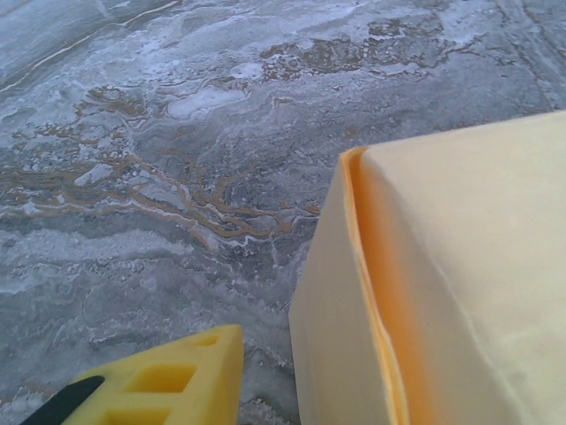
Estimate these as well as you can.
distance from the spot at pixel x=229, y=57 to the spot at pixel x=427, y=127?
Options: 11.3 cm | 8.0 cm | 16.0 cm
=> 11.3 cm
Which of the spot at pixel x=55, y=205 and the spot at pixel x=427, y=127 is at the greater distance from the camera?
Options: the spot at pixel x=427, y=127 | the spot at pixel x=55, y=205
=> the spot at pixel x=427, y=127
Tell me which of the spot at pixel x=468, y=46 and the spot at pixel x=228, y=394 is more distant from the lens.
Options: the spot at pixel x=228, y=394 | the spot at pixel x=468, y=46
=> the spot at pixel x=468, y=46
